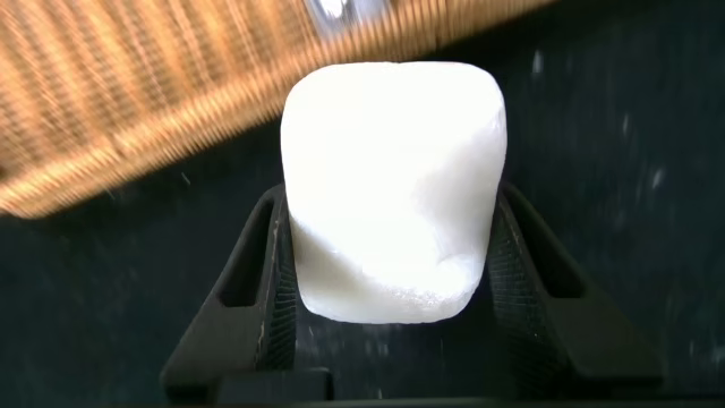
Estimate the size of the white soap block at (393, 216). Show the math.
Actual size ≈ 7.6 cm
Opposite edges: (393, 64), (393, 322)
Size in pixels = 322 - 64 = 258 px
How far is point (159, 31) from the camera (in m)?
0.186
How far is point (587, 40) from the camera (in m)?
0.183
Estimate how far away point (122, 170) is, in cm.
18.9
